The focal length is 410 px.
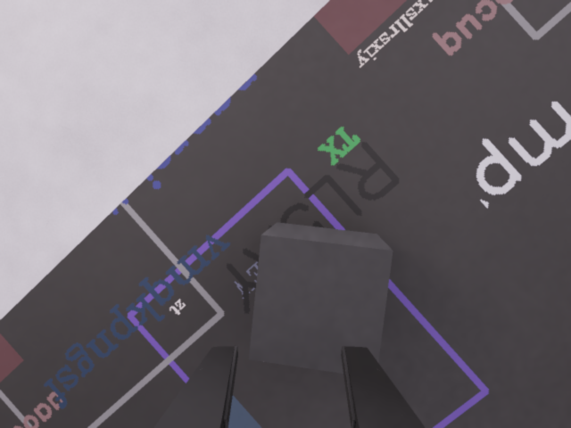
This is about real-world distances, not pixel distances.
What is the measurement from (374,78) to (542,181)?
0.093 meters

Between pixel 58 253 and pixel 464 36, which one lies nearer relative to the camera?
pixel 464 36

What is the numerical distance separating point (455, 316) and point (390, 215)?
0.060 metres

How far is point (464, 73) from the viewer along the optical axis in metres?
0.193

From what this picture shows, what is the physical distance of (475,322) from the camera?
20.1 centimetres

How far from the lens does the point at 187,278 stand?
0.704 feet

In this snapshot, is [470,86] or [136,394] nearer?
[470,86]

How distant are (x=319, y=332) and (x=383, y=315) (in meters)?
0.025

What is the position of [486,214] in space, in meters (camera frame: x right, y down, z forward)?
(0.097, 0.000, 0.197)

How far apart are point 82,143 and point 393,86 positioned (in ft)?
0.533

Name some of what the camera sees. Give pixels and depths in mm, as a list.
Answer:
- cube [318,295]: 157 mm

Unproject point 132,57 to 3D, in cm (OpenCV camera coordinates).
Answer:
(-7.9, -8.0, 20.9)

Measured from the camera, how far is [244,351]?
214mm

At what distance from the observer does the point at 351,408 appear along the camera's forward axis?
4.59 inches

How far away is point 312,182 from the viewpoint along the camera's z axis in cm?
20.4

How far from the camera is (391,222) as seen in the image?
7.93 inches

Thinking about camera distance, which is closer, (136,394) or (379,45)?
(379,45)

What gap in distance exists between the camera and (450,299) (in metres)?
0.201
